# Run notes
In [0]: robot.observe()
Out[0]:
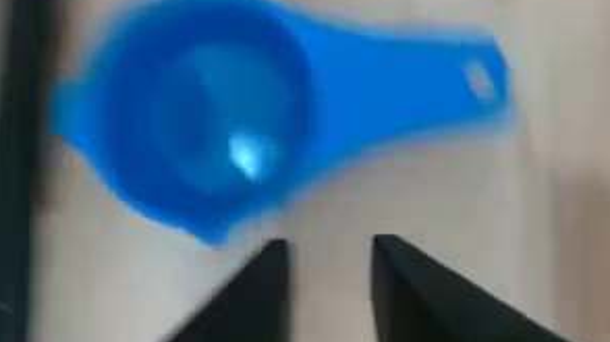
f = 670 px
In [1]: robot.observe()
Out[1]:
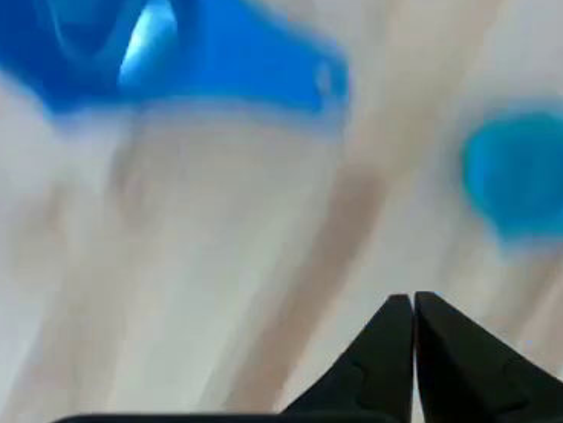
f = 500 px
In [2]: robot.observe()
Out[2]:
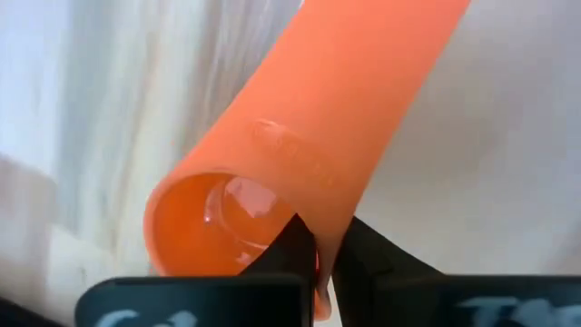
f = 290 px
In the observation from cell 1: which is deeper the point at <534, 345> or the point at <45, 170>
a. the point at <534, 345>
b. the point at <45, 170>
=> a.
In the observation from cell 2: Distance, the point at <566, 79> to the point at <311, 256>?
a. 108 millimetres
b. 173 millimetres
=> a.
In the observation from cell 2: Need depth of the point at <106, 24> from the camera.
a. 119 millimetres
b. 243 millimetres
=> a.
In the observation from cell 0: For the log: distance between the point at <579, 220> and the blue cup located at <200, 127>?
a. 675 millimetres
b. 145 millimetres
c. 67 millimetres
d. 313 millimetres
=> b.
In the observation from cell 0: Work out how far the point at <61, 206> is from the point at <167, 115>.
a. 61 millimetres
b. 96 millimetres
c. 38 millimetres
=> a.
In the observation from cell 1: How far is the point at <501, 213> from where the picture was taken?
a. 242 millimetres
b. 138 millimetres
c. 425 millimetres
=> a.
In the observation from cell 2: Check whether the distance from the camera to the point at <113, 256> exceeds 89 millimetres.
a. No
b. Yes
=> b.
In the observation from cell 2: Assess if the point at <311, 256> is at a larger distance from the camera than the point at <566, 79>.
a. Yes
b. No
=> b.
